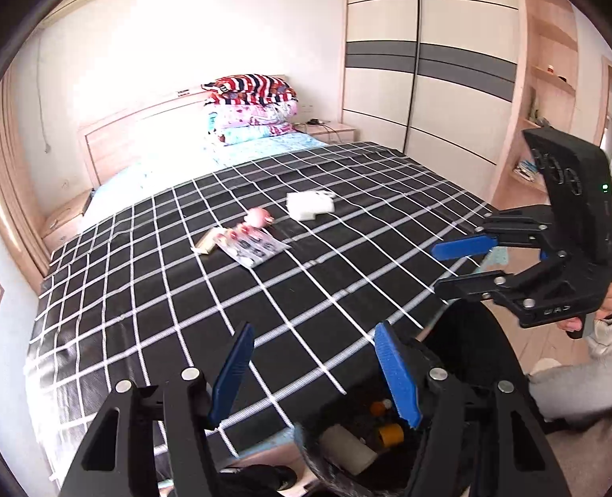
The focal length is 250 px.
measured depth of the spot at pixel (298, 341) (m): 0.196
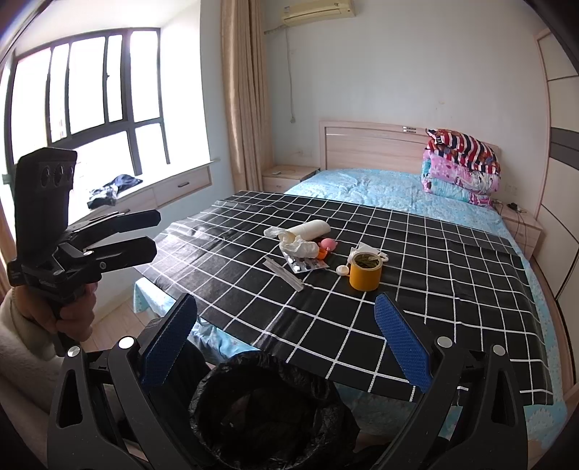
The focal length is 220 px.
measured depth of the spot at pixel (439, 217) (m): 1.073
